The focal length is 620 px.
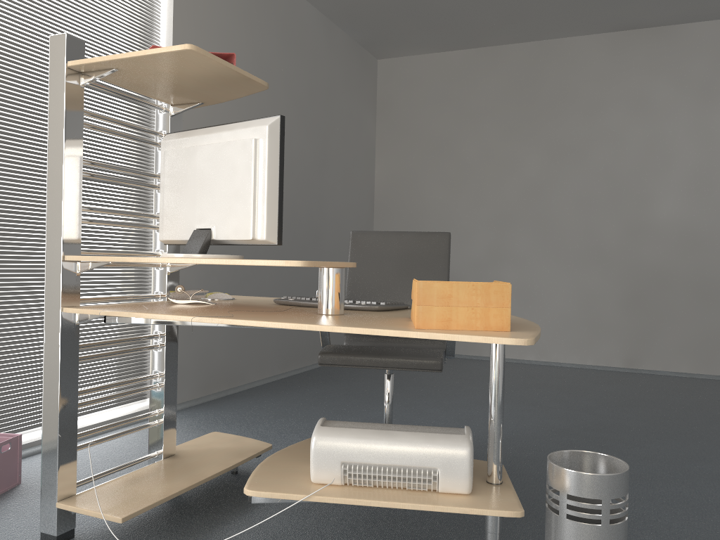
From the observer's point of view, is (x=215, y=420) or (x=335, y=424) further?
(x=215, y=420)

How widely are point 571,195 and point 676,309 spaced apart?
1328 millimetres

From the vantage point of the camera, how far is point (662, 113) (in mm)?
5357

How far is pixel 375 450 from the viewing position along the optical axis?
165 cm

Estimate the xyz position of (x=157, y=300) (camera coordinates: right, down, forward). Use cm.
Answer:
(-76, 12, 235)

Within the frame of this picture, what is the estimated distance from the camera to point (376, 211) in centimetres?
641

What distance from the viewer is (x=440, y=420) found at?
11.7 ft

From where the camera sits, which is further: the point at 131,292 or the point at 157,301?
the point at 131,292

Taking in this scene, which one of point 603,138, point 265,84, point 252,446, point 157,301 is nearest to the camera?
point 265,84

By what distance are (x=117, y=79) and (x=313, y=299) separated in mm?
961

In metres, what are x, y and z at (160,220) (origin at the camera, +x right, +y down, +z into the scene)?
(-0.66, -0.16, 2.06)

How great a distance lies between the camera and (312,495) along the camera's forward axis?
1.62 metres

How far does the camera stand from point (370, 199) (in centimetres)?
632

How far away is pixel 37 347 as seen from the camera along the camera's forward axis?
2.89 metres

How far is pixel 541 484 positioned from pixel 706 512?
59 cm

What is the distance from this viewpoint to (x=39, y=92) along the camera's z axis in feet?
9.40

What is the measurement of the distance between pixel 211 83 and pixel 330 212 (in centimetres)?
350

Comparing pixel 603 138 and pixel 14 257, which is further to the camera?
pixel 603 138

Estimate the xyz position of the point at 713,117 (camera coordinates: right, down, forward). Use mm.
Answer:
(2949, -1277, 5205)

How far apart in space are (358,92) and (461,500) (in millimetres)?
4965

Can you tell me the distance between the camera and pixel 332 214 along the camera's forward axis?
5.54 meters

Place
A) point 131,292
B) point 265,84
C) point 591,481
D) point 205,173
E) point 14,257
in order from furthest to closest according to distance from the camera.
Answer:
point 131,292, point 14,257, point 265,84, point 205,173, point 591,481

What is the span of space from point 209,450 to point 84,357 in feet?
2.22
